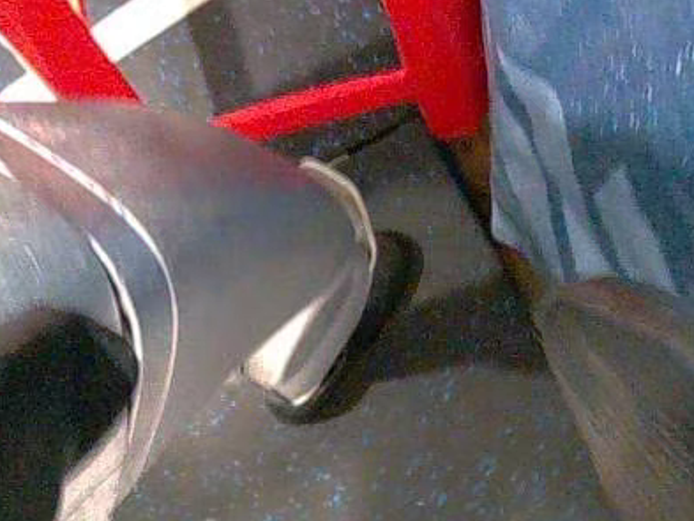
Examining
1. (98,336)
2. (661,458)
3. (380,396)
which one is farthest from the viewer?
(380,396)

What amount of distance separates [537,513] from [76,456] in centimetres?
54.3

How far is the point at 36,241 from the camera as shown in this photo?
0.12 m

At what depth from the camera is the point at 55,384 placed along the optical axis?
8.3 cm

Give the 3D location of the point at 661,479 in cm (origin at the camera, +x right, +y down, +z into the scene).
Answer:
(3.3, 2.3, 7.7)

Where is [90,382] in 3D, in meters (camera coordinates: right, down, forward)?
(-0.034, 0.016, 0.090)

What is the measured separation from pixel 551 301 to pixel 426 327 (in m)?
0.51

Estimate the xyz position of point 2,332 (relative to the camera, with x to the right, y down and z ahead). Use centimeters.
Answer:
(-3.8, 0.8, 7.5)

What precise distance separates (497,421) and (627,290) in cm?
51.7

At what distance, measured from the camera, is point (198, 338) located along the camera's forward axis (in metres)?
0.14

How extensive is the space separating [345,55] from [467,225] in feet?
0.71

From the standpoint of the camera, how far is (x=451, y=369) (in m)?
0.60

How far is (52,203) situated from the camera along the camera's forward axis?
116 mm

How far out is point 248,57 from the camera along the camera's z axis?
2.380ft

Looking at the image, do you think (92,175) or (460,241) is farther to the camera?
(460,241)

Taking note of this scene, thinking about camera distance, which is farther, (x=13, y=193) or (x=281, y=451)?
(x=281, y=451)

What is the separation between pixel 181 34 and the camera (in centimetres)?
75.3

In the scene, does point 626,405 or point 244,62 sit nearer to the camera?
point 626,405

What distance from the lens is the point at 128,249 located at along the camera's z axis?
123 mm

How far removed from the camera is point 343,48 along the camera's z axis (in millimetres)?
699

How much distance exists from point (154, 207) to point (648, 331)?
91mm

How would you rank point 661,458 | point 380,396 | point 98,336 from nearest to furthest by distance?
1. point 661,458
2. point 98,336
3. point 380,396
